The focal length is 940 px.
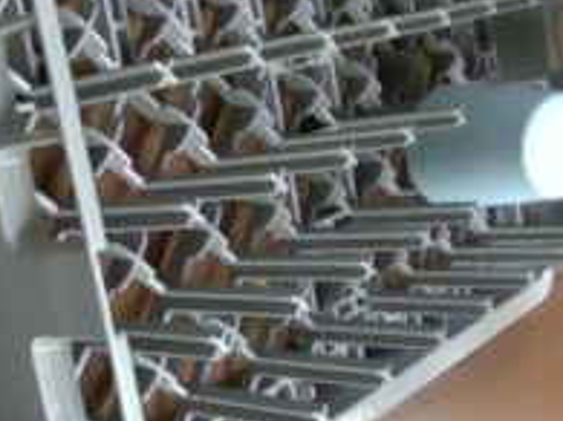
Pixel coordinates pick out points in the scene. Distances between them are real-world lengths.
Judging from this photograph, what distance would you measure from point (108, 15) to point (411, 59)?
0.24m

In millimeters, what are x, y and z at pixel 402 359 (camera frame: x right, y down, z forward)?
(71, 91, 591)

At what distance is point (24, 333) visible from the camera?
33.3 centimetres

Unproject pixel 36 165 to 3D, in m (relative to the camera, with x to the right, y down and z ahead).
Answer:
(-0.098, -0.018, 0.364)

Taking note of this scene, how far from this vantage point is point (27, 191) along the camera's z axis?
1.075 feet

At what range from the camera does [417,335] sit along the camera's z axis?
1.889 feet

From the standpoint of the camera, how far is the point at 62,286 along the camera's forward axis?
0.32 m

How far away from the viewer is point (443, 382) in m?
0.67

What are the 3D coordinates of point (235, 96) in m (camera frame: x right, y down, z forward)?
(-0.025, -0.059, 0.487)

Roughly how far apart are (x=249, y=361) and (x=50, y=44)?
0.803 ft

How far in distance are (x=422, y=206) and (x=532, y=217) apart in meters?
0.20

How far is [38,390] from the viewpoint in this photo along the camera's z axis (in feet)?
1.10

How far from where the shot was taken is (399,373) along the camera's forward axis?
573 mm

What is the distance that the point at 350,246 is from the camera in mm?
535

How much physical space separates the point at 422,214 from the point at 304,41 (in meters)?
0.15

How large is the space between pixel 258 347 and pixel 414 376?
0.13 metres

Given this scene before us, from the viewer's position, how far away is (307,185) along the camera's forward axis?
21.40 inches

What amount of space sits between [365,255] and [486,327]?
5.86 inches
